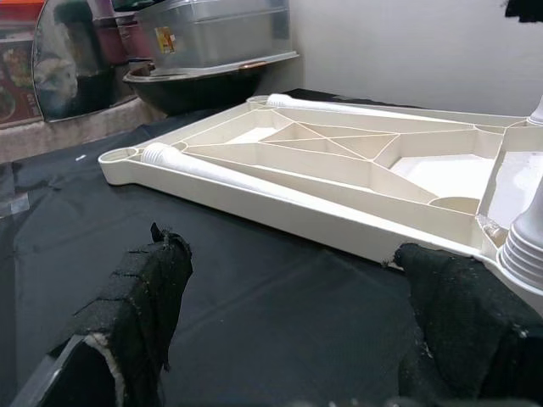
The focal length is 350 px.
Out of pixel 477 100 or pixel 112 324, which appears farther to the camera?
pixel 477 100

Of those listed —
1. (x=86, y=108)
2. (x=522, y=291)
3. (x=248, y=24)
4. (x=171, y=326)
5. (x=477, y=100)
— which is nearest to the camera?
(x=171, y=326)

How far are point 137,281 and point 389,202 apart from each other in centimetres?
23.4

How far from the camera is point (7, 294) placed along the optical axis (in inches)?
10.61

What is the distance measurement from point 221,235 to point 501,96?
0.487m

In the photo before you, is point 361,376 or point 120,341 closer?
point 120,341

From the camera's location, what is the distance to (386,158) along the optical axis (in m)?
0.389

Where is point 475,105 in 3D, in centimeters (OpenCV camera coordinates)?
(32.4, -15.8, 55.6)

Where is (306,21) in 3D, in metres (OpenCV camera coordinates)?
(0.069, -0.392, 0.742)

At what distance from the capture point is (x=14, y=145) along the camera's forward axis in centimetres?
77.7

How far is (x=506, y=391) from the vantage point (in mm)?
63

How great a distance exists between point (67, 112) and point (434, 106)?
2.641 ft

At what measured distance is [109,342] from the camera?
60 millimetres

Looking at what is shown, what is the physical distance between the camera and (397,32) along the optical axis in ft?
2.006

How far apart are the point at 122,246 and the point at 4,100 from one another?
69.0cm

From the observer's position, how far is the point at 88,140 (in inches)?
33.69

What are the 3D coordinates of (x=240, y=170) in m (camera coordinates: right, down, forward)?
(-0.036, -0.036, 0.369)

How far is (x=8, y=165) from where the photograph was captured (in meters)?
0.552

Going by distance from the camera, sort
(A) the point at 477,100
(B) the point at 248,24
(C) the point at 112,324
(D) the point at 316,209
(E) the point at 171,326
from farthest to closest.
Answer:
(B) the point at 248,24 → (A) the point at 477,100 → (D) the point at 316,209 → (E) the point at 171,326 → (C) the point at 112,324

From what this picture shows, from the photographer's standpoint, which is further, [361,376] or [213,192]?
[213,192]

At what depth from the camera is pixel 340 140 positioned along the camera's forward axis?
1.384ft

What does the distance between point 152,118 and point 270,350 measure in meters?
0.790

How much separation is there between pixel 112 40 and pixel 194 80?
38.9 cm
